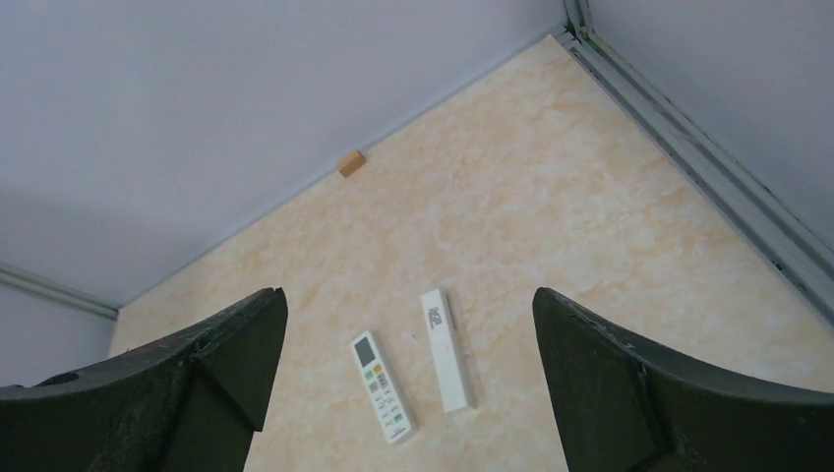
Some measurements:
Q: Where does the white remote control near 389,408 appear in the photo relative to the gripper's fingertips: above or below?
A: In the photo, the white remote control near 389,408 is below the gripper's fingertips.
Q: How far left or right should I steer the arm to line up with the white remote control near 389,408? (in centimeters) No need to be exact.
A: Estimate: 3 centimeters to the left.
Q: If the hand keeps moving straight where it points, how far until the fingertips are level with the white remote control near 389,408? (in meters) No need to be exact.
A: Something like 0.10 meters.
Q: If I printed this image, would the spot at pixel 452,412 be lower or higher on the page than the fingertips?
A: The spot at pixel 452,412 is lower in the image.
